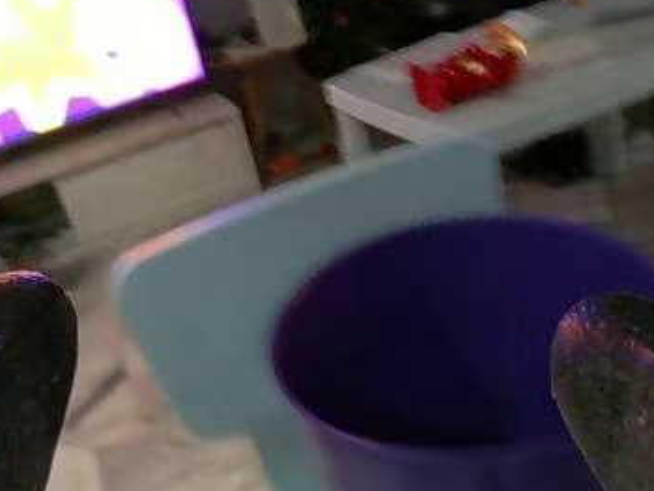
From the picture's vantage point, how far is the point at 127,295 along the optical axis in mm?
619

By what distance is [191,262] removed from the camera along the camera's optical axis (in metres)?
0.633

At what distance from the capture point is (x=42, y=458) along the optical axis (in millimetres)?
87

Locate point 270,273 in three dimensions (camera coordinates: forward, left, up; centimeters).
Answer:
(65.9, 5.0, -2.4)

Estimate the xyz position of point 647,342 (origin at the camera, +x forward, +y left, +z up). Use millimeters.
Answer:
(87, -35, -11)

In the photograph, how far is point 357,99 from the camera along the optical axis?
4.646 ft

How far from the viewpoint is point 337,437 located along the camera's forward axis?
1.492 ft

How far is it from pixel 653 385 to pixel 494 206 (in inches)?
25.76

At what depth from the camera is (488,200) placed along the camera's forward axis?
2.363 ft

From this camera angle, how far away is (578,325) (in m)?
0.101

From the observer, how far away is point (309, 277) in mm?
610

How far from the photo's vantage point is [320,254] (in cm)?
67.3

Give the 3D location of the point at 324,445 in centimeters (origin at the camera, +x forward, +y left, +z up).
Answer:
(48.0, 0.3, -12.6)
